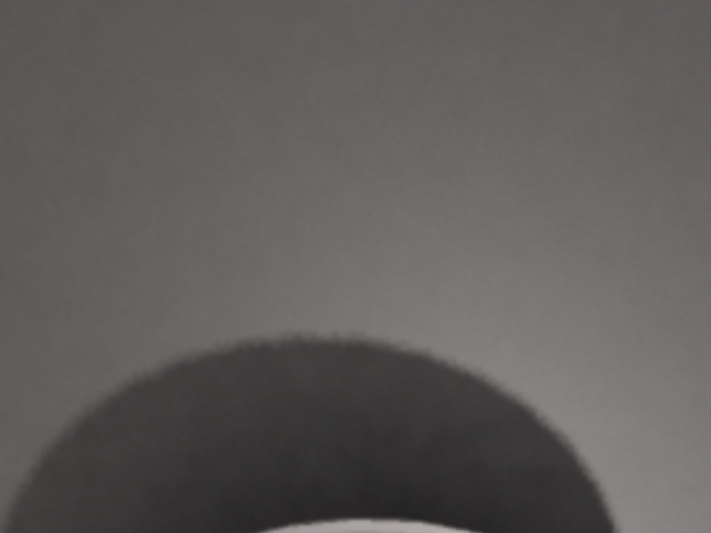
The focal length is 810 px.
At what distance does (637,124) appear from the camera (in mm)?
213

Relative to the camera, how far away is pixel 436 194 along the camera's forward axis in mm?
216

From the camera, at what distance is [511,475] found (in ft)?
0.80

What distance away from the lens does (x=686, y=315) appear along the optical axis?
231 mm

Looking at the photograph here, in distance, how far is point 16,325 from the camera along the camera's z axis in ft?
0.72

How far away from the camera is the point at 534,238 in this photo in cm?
22.1

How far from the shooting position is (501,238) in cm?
22.1

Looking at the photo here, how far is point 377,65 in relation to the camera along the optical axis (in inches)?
8.04

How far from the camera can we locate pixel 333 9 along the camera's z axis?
200 mm
